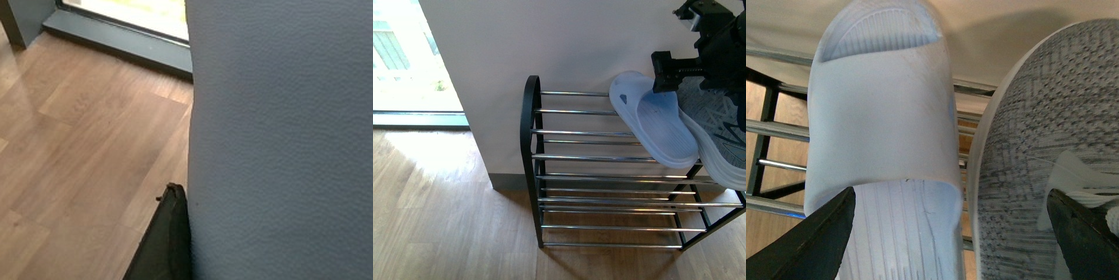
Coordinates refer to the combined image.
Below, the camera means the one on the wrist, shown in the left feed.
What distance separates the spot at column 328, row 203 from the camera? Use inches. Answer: The spot at column 328, row 203 sits 2.7in from the camera.
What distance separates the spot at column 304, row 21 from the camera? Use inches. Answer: The spot at column 304, row 21 sits 2.8in from the camera.
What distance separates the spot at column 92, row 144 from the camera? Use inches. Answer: The spot at column 92, row 144 sits 39.3in from the camera.
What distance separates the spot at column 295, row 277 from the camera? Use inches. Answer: The spot at column 295, row 277 sits 2.7in from the camera.
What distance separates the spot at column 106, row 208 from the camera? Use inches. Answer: The spot at column 106, row 208 sits 35.5in from the camera.
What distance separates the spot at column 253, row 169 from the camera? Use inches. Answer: The spot at column 253, row 169 sits 2.9in from the camera.
